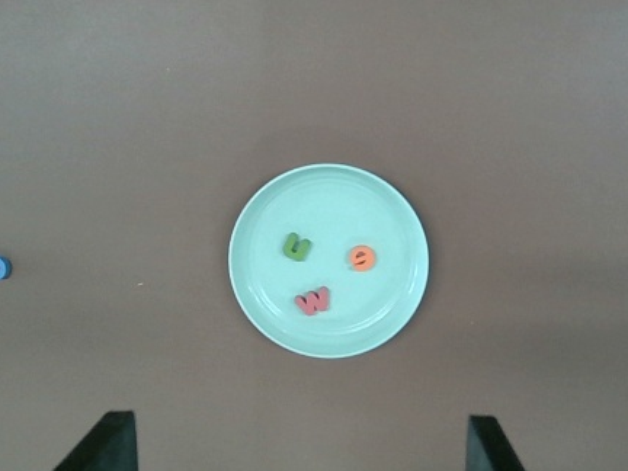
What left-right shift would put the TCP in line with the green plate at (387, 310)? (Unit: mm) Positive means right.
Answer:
+59
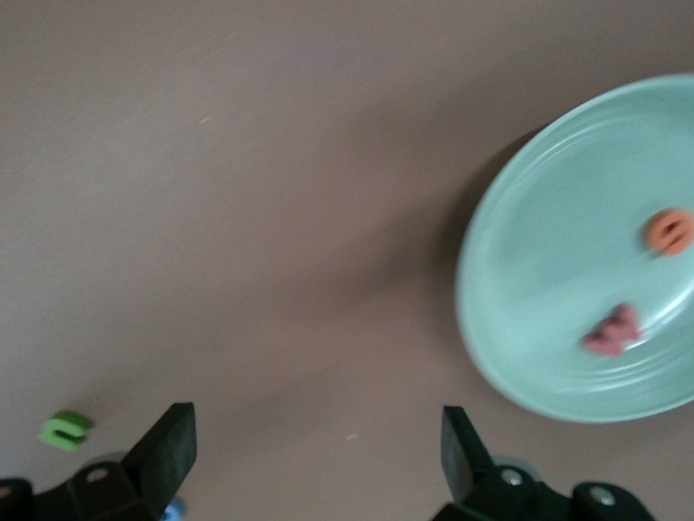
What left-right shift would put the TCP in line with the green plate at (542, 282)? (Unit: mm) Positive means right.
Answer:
+127
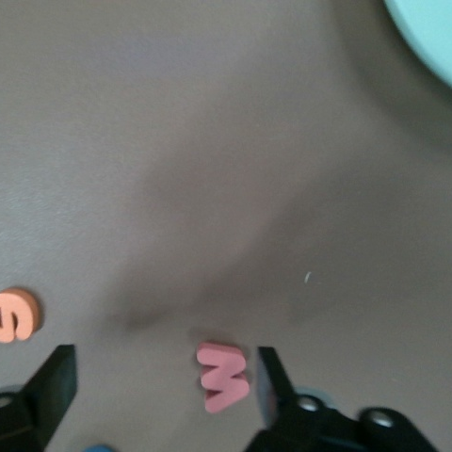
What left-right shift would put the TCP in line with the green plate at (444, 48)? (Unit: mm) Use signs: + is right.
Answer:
+127
